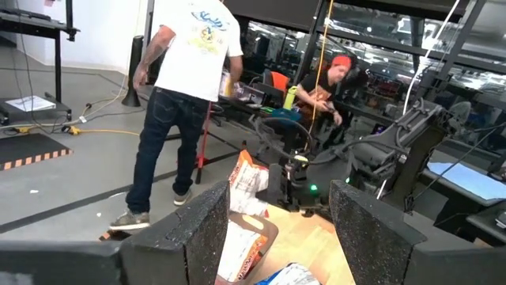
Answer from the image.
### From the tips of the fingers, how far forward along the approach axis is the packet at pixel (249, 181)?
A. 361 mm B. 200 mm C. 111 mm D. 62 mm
A

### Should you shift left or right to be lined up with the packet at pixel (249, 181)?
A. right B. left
B

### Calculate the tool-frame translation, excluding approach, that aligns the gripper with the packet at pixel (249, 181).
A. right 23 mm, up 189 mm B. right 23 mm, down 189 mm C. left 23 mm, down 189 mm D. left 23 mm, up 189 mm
C

